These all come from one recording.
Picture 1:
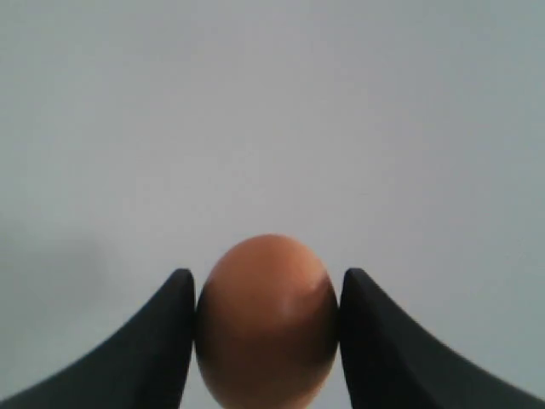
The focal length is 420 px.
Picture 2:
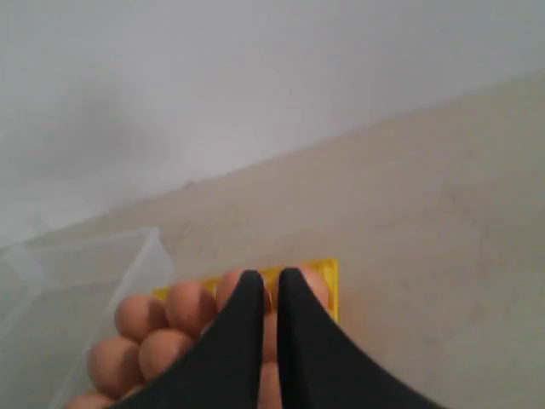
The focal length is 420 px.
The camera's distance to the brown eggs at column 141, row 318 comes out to 35.2 cm.
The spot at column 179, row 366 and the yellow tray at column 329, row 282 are 28.2 cm apart.
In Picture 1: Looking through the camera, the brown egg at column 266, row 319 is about 9.9 cm away.
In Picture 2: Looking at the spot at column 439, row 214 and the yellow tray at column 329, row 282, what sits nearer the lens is the yellow tray at column 329, row 282.
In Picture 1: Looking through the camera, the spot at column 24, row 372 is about 39.7 cm away.
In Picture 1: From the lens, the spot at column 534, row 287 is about 47.6 cm away.
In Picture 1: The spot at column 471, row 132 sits 44.3 cm from the camera.
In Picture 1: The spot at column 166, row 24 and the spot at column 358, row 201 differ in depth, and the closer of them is the spot at column 166, row 24.
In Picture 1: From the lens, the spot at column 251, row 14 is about 37.7 cm away.
